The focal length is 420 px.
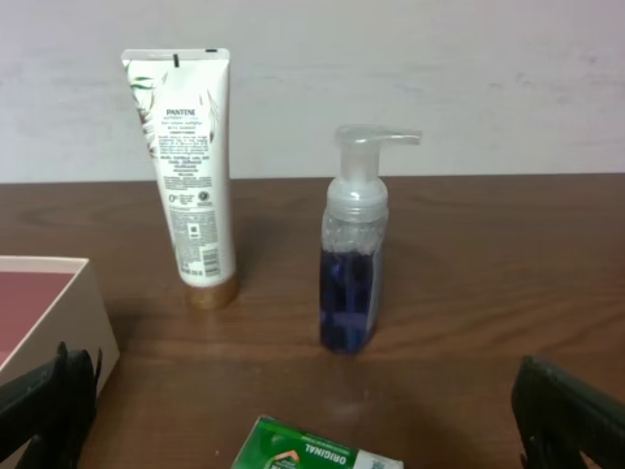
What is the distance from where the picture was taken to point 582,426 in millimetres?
74

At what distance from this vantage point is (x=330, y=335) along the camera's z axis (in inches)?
12.69

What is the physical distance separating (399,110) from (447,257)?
0.231m

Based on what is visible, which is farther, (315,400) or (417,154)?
(417,154)

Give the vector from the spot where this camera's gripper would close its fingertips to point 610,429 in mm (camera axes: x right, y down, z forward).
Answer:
(50, -3, -27)

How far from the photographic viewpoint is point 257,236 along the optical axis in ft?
1.566

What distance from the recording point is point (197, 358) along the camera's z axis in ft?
1.058

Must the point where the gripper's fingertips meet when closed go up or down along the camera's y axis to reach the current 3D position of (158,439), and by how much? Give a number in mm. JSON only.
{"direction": "down", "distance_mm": 96}

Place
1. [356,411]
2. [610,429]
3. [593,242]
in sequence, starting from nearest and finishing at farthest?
1. [610,429]
2. [356,411]
3. [593,242]

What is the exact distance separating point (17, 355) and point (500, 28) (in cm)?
58.5

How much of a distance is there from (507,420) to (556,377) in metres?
0.233

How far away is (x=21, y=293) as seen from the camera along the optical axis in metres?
0.288

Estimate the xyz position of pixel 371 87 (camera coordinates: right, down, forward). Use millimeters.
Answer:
(77, -192, 553)

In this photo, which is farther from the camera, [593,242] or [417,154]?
[417,154]

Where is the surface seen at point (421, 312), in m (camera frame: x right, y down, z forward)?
(0.095, 0.067, 0.370)

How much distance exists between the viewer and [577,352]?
33.1cm

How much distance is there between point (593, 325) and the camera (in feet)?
1.173

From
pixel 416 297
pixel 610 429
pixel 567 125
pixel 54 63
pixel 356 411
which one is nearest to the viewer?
pixel 610 429

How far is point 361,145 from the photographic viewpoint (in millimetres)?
268

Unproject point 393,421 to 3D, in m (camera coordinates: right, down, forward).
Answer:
(0.053, 0.122, 0.278)

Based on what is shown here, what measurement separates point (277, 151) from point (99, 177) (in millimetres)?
263

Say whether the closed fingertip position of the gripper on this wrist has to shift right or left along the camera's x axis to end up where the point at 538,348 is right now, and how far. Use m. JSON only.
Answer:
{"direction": "right", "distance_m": 0.179}

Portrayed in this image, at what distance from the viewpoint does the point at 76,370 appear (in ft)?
0.285

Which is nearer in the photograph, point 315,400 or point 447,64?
point 315,400

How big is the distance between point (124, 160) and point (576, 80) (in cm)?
62.4

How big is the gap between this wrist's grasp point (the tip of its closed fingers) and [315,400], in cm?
21.2

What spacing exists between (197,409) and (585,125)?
61.6 cm
